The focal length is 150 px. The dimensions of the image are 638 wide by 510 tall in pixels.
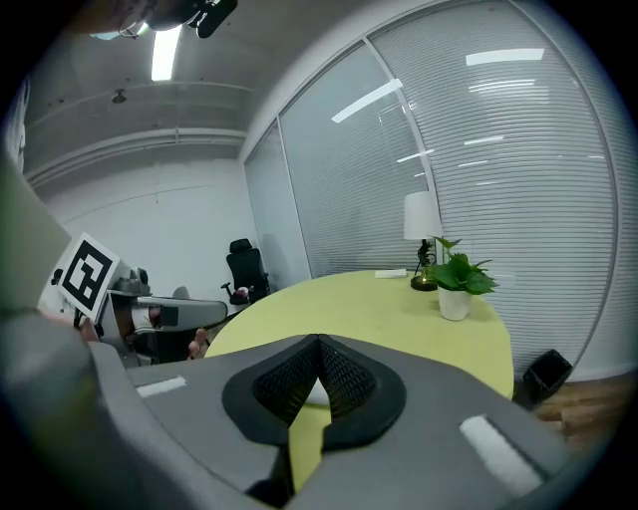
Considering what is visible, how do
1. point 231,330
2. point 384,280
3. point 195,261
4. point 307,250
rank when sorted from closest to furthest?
point 231,330 → point 384,280 → point 307,250 → point 195,261

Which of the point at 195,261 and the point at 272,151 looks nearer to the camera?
the point at 272,151

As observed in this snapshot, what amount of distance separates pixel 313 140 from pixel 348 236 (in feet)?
2.69

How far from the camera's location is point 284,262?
1.79 metres

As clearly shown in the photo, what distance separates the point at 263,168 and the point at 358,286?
5.786 ft

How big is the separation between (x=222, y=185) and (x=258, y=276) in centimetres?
152.6

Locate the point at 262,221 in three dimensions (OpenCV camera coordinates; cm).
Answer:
(-77.6, -48.3, 195.7)

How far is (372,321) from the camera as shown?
0.43 metres

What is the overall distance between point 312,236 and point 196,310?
3.992ft

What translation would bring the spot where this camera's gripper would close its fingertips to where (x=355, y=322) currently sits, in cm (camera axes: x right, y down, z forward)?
(12.0, 15.2, 33.7)

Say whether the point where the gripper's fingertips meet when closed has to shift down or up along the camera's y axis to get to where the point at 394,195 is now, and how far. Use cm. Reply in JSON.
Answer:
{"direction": "up", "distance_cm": 39.6}

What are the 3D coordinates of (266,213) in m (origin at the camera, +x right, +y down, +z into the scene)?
(-0.671, -0.551, 1.815)

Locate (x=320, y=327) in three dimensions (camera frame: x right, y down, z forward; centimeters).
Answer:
(0.3, 22.5, 45.4)

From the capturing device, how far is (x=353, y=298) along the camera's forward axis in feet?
1.99

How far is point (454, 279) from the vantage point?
28.3cm

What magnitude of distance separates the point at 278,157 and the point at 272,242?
1.01m

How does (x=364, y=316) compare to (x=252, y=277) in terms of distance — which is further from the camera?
(x=252, y=277)

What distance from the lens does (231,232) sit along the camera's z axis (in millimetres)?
2081

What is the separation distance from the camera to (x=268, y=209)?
1.75 metres

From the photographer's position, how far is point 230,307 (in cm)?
204.8

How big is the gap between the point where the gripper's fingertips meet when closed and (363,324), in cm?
37.7

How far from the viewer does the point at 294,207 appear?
1.39 meters

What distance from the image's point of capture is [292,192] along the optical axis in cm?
135.3

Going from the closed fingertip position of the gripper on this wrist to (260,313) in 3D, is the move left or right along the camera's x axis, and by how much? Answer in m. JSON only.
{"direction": "left", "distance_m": 0.258}

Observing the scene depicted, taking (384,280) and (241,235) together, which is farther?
(241,235)

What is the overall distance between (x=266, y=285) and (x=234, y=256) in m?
0.66

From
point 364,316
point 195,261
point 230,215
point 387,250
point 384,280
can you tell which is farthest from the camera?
point 230,215
